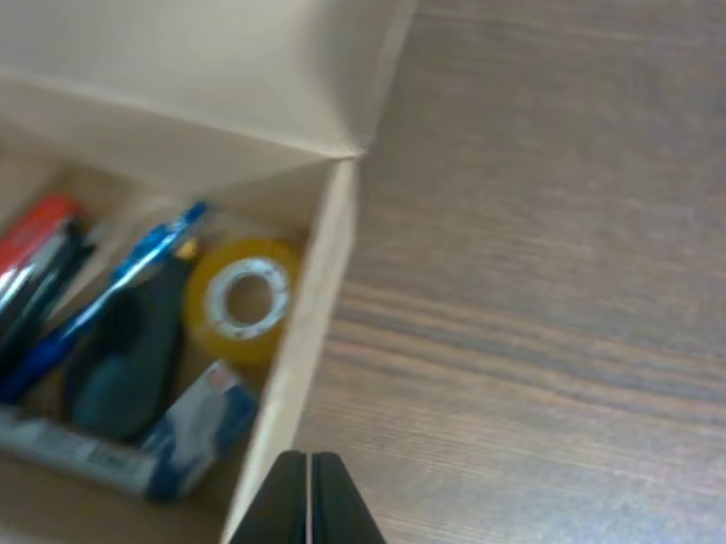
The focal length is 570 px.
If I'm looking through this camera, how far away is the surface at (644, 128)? The surface at (644, 128) is at a depth of 282 millimetres.
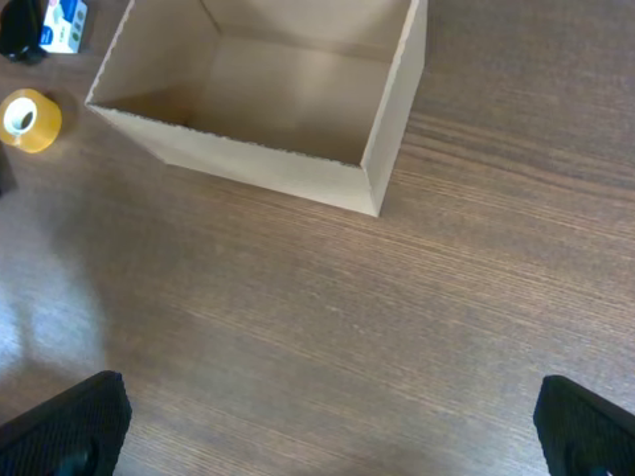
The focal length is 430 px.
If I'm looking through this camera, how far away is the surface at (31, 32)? The surface at (31, 32) is at a depth of 423 millimetres.
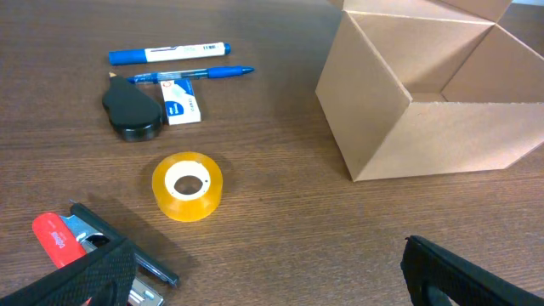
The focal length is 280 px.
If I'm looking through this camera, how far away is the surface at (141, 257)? The surface at (141, 257) is at a depth of 181 millimetres.
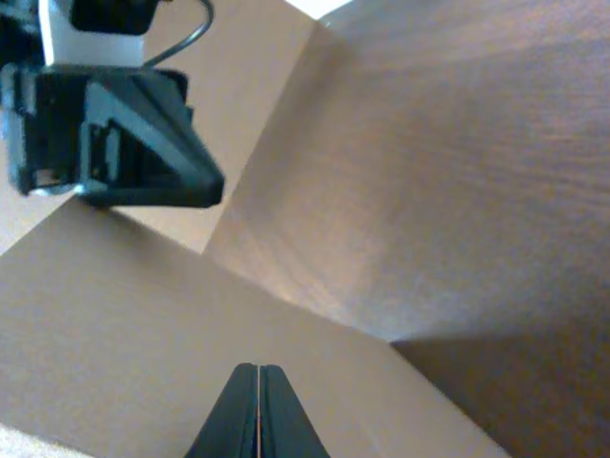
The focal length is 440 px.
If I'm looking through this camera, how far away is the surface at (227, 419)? The surface at (227, 419) is at a depth of 67 millimetres.
